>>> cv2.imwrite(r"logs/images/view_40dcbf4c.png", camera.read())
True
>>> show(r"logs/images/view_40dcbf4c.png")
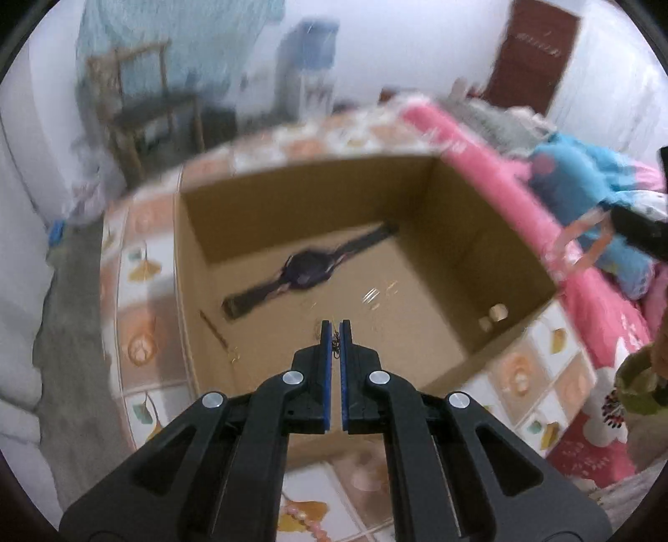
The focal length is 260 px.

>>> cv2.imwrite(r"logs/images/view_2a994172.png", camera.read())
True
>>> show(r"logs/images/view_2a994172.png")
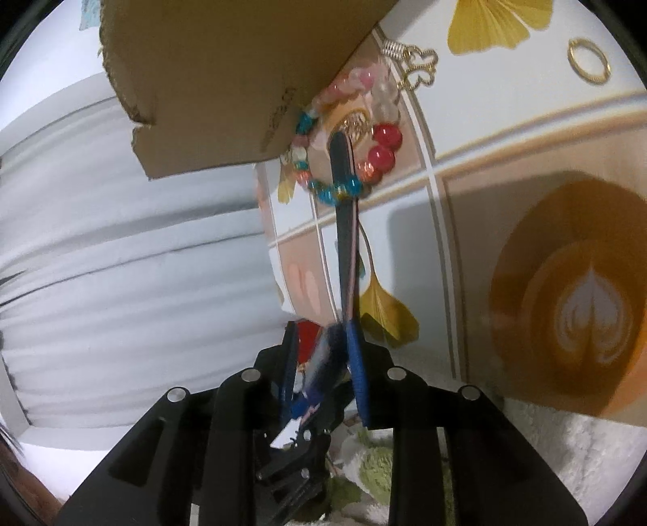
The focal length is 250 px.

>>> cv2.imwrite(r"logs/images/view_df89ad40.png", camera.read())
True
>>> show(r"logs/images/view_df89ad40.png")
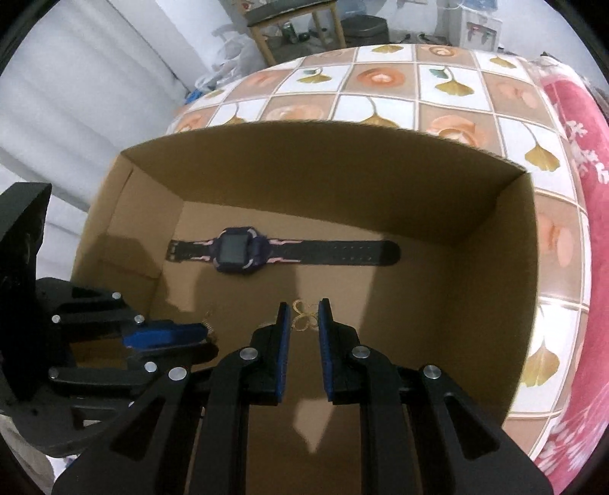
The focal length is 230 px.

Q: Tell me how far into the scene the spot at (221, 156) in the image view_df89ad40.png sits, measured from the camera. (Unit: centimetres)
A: Estimated at 15cm.
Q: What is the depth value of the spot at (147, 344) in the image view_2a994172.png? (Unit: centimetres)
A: Roughly 105cm from the viewpoint.
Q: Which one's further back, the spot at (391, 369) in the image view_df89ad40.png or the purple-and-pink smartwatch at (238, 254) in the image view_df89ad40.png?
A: Looks like the purple-and-pink smartwatch at (238, 254) in the image view_df89ad40.png.
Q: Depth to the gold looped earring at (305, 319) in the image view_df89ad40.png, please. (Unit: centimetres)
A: It's roughly 18cm from the lens.
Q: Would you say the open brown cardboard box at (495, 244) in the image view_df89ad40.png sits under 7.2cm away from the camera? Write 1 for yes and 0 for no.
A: 0
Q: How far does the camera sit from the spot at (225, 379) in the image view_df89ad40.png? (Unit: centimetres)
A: Somewhere near 6cm.
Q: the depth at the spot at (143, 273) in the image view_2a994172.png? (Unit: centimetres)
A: Its depth is about 104cm.
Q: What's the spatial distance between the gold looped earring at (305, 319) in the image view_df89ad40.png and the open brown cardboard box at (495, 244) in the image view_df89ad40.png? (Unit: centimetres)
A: Best guess: 15cm.
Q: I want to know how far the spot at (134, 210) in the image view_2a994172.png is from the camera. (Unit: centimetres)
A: Maybe 103cm.
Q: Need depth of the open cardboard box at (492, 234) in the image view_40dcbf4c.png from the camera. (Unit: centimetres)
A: The open cardboard box at (492, 234) in the image view_40dcbf4c.png sits about 25cm away.
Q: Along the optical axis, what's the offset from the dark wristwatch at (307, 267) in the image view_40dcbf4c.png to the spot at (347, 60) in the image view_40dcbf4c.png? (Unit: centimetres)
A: It's 113cm farther away.
